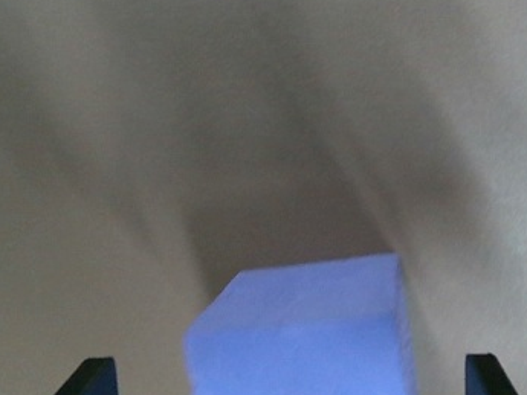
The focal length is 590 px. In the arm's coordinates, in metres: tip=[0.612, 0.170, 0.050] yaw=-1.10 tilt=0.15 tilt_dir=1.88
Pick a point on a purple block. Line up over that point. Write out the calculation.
Purple block: at (306, 385)
Spot straight below the gripper: (293, 365)
Error right in the image ≈ 0.005 m
Error up in the image ≈ 0.000 m
Image right, in the arm's axes = (cos(yaw), sin(yaw)) = (cos(-1.10), sin(-1.10)) = (0.454, -0.891)
Image up, in the arm's axes = (-sin(yaw), cos(yaw)) = (0.891, 0.454)
Move = error right · image right + error up · image up = 0.005 · (0.454, -0.891) + 0.000 · (0.891, 0.454) = (0.002, -0.004) m
Goal = tip + move = (0.612, 0.170) + (0.002, -0.004) = (0.614, 0.166) m
Distance to move = √(0.002² + (-0.004)²) = 0.004 m
Lined up already (within 0.02 m)? 0.004 < 0.02, so yes
